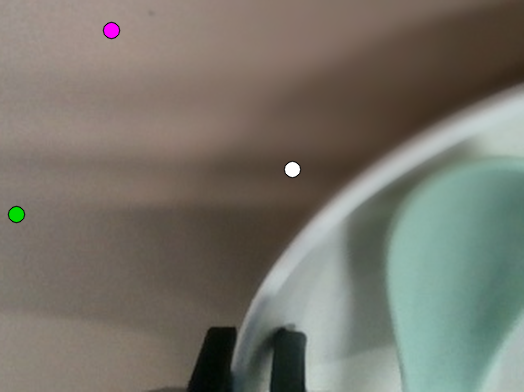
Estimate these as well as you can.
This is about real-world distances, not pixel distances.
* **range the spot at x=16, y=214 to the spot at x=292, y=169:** 6.7cm
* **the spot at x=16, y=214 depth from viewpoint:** 15.3cm
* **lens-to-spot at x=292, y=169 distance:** 13.9cm
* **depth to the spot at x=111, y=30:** 12.0cm
